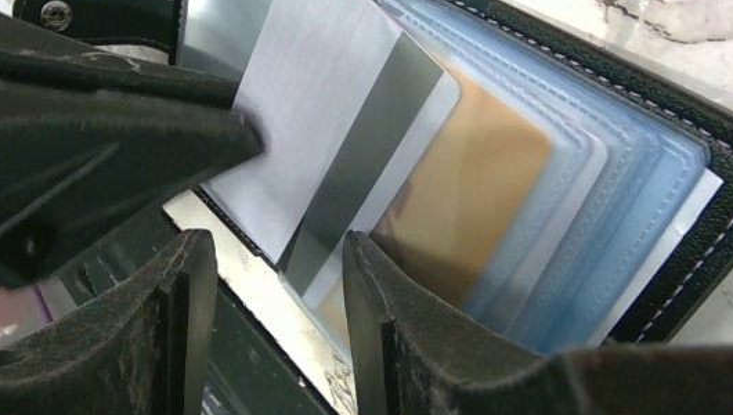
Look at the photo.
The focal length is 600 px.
[request] Point (472, 75) farther than point (159, 293) by?
[reply] It's 21 millimetres deeper.
[request] So how far away from us is point (712, 194) in this picture?
[reply] The camera is 101 millimetres from point (712, 194).
[request] What's the depth to point (165, 91)?
[reply] Estimated at 152 millimetres.
[request] Give me the range from the camera to point (710, 118).
[reply] That's 100 millimetres.
